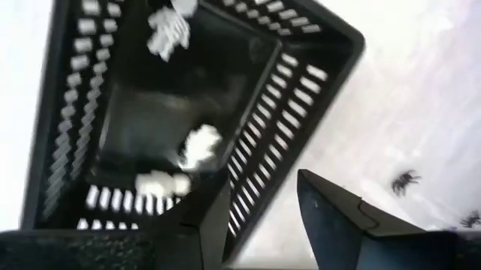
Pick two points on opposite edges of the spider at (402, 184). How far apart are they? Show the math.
Real size ≈ 2.6 cm
Opposite edges: (394, 192), (411, 176)
Size in pixels = √((411 - 394)² + (192 - 176)²) = 23 px
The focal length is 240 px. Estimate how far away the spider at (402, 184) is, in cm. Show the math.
Distance from the camera = focal length × real size / size in pixels = 240 × 2.6 / 23 = 27.1 cm
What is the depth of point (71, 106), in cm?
10.0
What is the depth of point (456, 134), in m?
0.252
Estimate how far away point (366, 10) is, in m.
0.160
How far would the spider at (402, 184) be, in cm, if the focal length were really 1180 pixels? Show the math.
Distance from the camera = focal length × real size / size in pixels = 1180 × 2.6 / 23 = 133.4 cm
